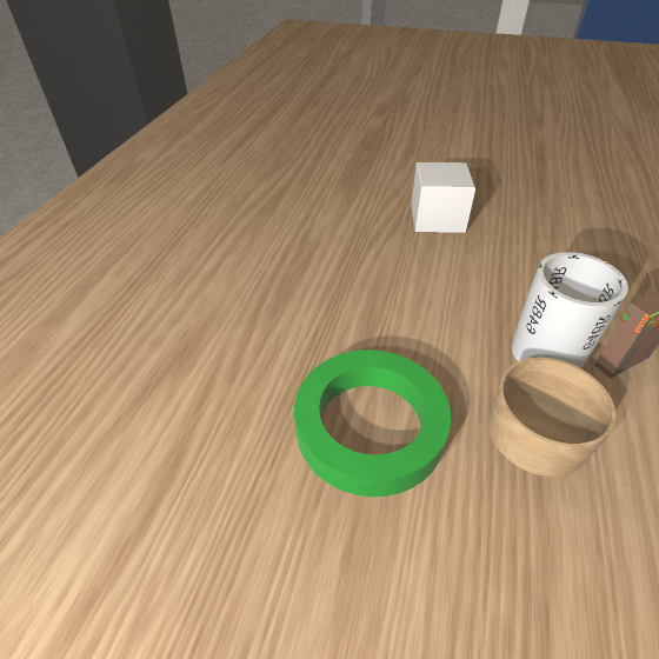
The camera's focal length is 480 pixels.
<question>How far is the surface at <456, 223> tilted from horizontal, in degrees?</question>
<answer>90</answer>
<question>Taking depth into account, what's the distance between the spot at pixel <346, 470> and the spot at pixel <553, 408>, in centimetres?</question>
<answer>17</answer>
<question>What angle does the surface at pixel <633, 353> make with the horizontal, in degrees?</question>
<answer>90</answer>
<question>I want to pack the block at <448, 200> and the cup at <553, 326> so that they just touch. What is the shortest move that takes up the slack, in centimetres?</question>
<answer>15</answer>
